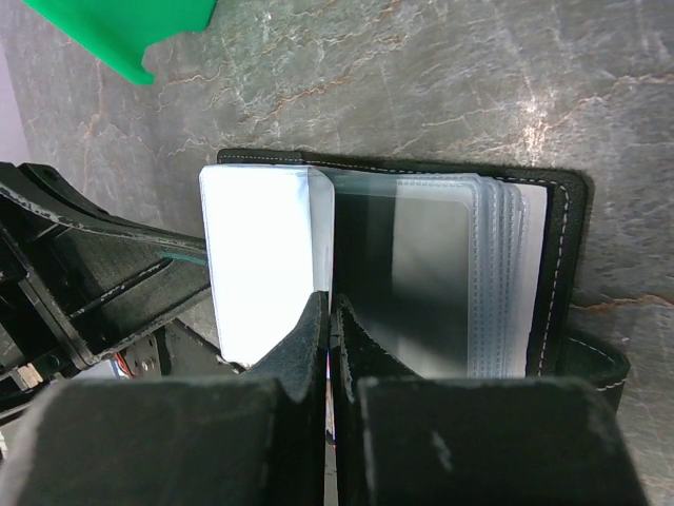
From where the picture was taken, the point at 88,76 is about 300 millimeters away.
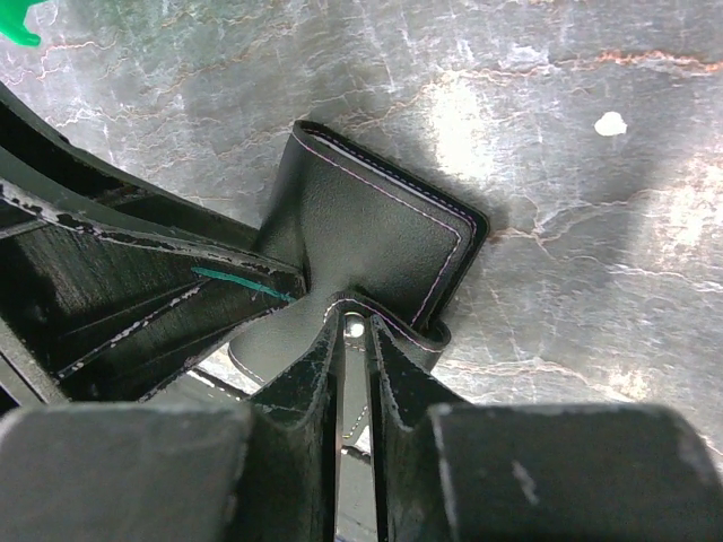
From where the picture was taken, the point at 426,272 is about 146 millimeters away.
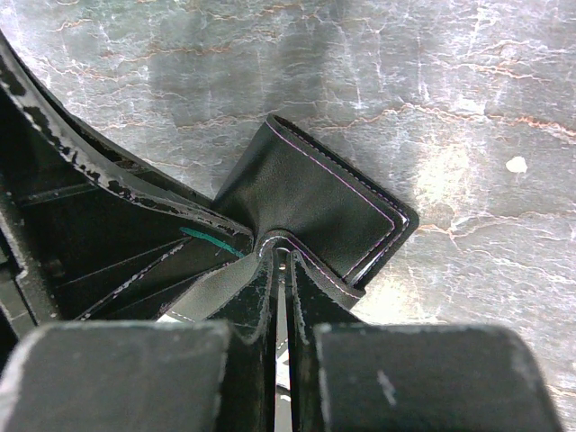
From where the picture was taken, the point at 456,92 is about 135 millimeters away.
